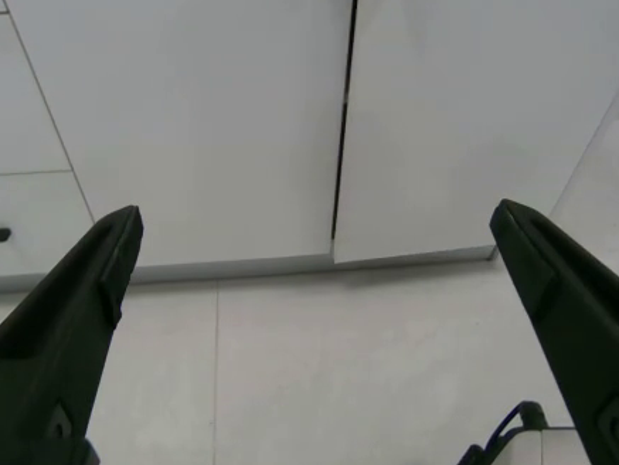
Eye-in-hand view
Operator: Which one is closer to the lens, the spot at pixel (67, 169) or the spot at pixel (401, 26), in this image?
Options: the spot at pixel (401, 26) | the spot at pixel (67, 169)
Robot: the spot at pixel (401, 26)
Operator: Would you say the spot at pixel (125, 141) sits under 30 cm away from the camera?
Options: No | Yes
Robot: No
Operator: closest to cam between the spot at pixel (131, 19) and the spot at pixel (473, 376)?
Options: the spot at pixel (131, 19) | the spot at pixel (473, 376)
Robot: the spot at pixel (131, 19)
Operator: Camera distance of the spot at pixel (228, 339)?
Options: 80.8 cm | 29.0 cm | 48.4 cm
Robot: 80.8 cm
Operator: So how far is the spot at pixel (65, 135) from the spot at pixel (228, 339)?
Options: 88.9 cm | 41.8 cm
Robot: 41.8 cm
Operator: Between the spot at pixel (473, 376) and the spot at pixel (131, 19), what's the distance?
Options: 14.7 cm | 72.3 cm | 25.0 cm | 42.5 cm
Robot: 72.3 cm
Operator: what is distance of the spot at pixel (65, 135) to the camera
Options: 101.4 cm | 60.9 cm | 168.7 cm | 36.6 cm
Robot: 60.9 cm
